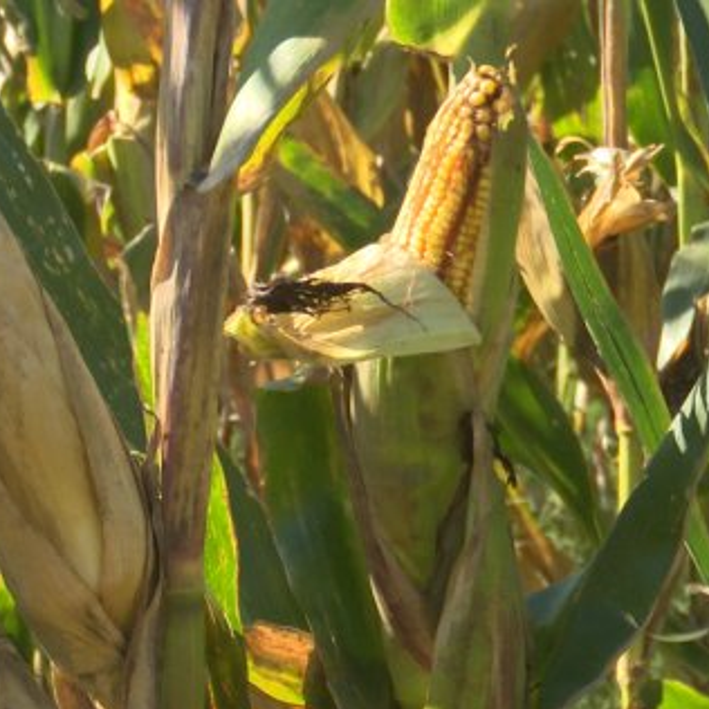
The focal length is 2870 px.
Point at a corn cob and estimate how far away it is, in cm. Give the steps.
Pixel: (431, 384)
Endpoints: (409, 649), (472, 70)
Span in pixels = √((472 - 409)² + (649 - 70)²) = 582 px
Actual span ≈ 23.5 cm
Depth = focal length · actual span / span in pixels = 2870 · 23.5 / 582 = 115.9 cm
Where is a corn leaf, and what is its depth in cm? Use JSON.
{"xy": [640, 528], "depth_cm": 119.3}
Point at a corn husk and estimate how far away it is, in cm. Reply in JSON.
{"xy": [34, 440], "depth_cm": 103.6}
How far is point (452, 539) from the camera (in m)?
1.172
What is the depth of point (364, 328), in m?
1.131
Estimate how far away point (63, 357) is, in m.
1.042
